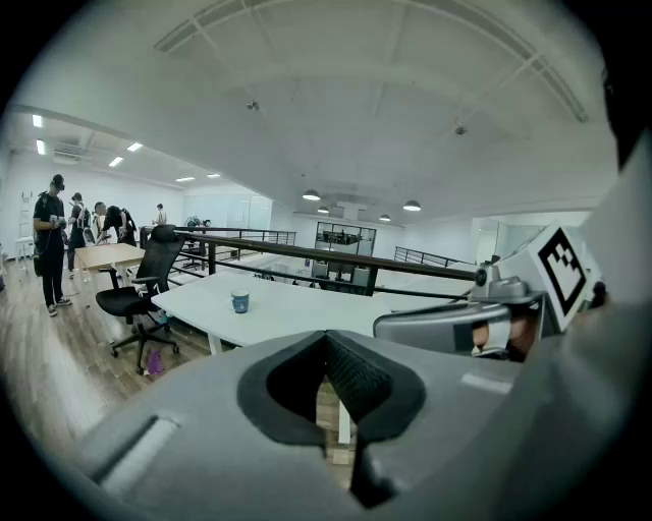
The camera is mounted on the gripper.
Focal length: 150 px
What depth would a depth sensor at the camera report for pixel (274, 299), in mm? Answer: Approx. 800mm
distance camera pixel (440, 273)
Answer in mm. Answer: Approx. 1034mm
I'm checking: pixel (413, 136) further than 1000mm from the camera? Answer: Yep
